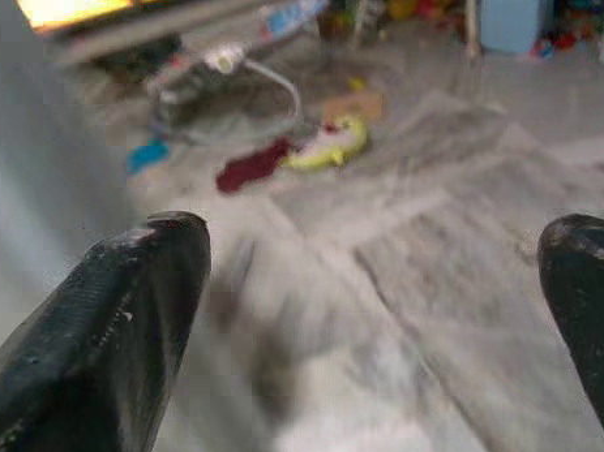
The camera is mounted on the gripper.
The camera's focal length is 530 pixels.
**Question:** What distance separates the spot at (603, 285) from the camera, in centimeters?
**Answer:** 7.5

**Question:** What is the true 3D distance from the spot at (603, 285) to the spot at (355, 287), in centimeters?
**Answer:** 109.2

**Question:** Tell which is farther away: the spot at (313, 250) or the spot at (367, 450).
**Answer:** spot at (313, 250)

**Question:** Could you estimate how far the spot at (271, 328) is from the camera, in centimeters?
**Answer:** 112.0

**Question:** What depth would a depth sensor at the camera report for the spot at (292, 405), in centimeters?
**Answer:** 97.2

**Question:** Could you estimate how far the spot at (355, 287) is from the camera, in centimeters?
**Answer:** 115.7

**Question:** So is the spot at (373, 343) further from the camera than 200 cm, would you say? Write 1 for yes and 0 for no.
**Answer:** 0

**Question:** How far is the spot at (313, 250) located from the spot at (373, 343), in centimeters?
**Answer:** 31.8

